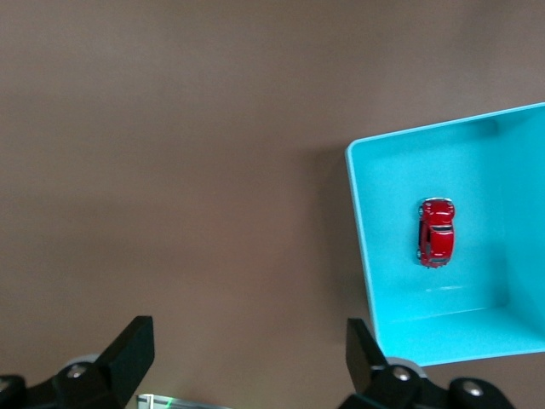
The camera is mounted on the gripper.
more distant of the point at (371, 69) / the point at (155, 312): the point at (155, 312)
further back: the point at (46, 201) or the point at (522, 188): the point at (46, 201)
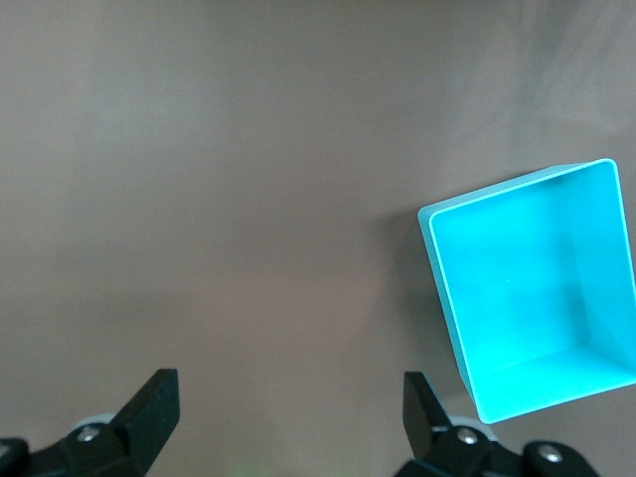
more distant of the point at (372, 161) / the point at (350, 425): the point at (350, 425)
